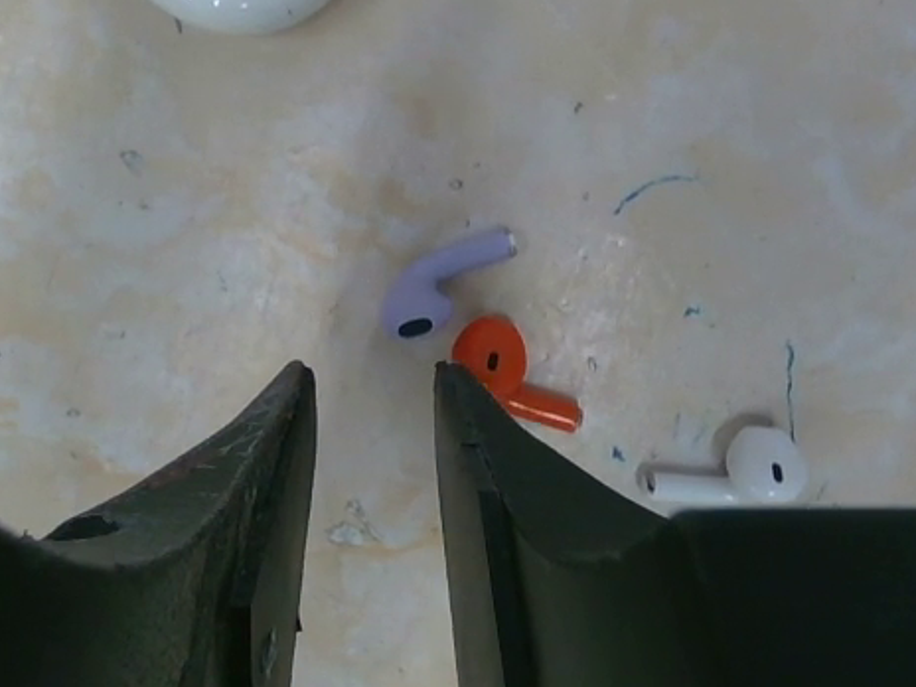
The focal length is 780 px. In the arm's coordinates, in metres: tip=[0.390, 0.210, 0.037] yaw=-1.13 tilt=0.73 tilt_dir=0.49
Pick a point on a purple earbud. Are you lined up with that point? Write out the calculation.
Purple earbud: pixel (419, 308)
Spot straight below the gripper: (384, 351)
Gap right in the image: about 0.007 m
Gap up in the image: about 0.010 m
Image right, in the arm's axes = (cos(yaw), sin(yaw)) = (cos(-1.13), sin(-1.13)) = (0.427, -0.904)
Image up, in the arm's axes = (-sin(yaw), cos(yaw)) = (0.904, 0.427)
Move = gap right * image right + gap up * image up = 0.007 * (0.427, -0.904) + 0.010 * (0.904, 0.427) = (0.012, -0.002) m
New position = tip + move = (0.390, 0.210) + (0.012, -0.002) = (0.402, 0.208) m
Length of the move = sqrt(0.012^2 + (-0.002)^2) = 0.012 m
Lined up (within 0.02 m)? 0.012 < 0.02, so yes
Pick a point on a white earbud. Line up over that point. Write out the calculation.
White earbud: pixel (768, 472)
Spot straight below the gripper: (384, 351)
Gap right in the image: about 0.081 m
Gap up in the image: about -0.021 m
Image right, in the arm's axes = (cos(yaw), sin(yaw)) = (cos(-1.13), sin(-1.13)) = (0.427, -0.904)
Image up, in the arm's axes = (-sin(yaw), cos(yaw)) = (0.904, 0.427)
Move = gap right * image right + gap up * image up = 0.081 * (0.427, -0.904) + (-0.021) * (0.904, 0.427) = (0.016, -0.082) m
New position = tip + move = (0.390, 0.210) + (0.016, -0.082) = (0.406, 0.128) m
Length of the move = sqrt(0.016^2 + (-0.082)^2) = 0.084 m
Lined up to begin with (within 0.02 m)? 0.084 >= 0.02, so no
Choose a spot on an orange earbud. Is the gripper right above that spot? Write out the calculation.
Orange earbud: pixel (488, 348)
Spot straight below the gripper: (384, 351)
Gap right in the image: about 0.021 m
Gap up in the image: about 0.003 m
Image right, in the arm's axes = (cos(yaw), sin(yaw)) = (cos(-1.13), sin(-1.13)) = (0.427, -0.904)
Image up, in the arm's axes = (-sin(yaw), cos(yaw)) = (0.904, 0.427)
Move = gap right * image right + gap up * image up = 0.021 * (0.427, -0.904) + 0.003 * (0.904, 0.427) = (0.012, -0.018) m
New position = tip + move = (0.390, 0.210) + (0.012, -0.018) = (0.402, 0.192) m
Length of the move = sqrt(0.012^2 + (-0.018)^2) = 0.022 m
Lined up (within 0.02 m)? 0.022 >= 0.02, so no
